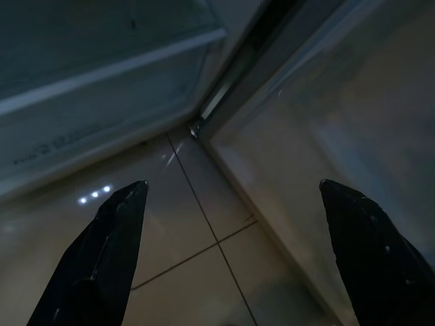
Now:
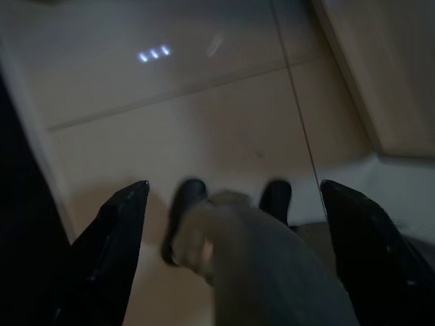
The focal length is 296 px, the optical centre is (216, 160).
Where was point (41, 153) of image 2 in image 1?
out of view
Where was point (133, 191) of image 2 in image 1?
on the gripper
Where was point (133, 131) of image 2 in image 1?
out of view
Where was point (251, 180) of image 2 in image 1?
out of view
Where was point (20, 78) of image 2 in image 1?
out of view
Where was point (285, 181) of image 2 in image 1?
out of view
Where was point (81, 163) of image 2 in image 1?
out of view
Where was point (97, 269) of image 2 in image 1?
on the gripper
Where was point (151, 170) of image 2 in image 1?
out of view
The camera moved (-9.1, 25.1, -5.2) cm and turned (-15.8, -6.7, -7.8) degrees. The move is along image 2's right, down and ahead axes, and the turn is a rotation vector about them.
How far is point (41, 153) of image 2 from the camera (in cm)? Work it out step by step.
In image 1: out of view, so can't triangulate
Depth: about 59.8 cm
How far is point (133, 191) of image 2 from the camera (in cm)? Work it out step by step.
In image 1: it moves with the camera, so can't triangulate
Depth: about 9.7 cm
